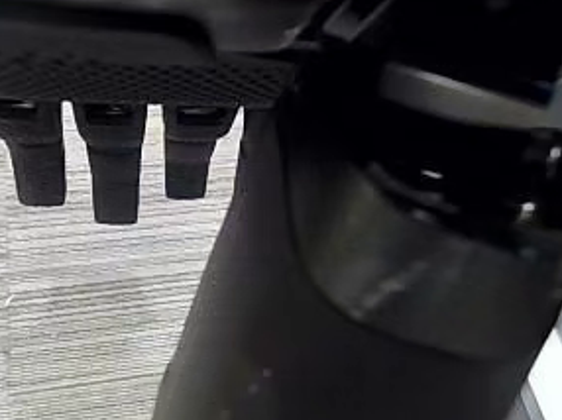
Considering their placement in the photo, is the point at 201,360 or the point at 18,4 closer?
the point at 18,4

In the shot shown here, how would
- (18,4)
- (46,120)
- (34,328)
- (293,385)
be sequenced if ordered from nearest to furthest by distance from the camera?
(18,4) < (293,385) < (46,120) < (34,328)

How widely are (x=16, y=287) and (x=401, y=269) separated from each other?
0.613 meters

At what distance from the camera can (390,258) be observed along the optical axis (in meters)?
0.070

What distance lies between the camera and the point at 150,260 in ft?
2.135

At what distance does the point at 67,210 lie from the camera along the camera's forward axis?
0.657m

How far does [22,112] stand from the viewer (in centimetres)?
10.6

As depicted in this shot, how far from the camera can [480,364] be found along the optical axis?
74mm

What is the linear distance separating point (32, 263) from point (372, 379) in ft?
2.004

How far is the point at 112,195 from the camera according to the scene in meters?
0.207

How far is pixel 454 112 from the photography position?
0.239 feet

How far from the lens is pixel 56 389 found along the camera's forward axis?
56.4cm

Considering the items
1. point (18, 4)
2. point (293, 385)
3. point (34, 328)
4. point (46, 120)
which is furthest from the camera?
point (34, 328)

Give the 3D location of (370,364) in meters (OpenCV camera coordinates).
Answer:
(0.010, 0.019, 0.075)

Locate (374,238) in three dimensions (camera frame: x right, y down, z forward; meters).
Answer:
(0.010, 0.003, 0.070)

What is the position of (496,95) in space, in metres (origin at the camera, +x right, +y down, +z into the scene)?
(0.023, -0.013, 0.071)

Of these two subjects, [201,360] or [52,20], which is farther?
[201,360]

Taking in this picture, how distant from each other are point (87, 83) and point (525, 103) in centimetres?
5.4

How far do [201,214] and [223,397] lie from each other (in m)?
0.611

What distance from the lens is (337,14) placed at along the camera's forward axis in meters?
0.066

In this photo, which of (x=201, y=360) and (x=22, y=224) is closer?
(x=201, y=360)
